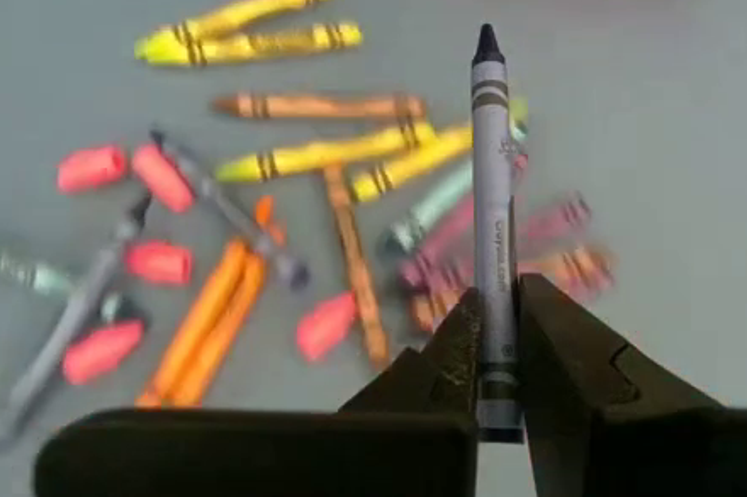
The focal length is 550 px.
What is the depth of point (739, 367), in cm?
23.1
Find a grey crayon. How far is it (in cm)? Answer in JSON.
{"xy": [493, 143], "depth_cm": 11.1}
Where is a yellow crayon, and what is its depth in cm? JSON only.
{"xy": [270, 165], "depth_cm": 22.2}
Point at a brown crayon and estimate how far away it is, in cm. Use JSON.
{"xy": [304, 106], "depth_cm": 23.4}
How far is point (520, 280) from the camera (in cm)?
10.0
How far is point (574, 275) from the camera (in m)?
0.226
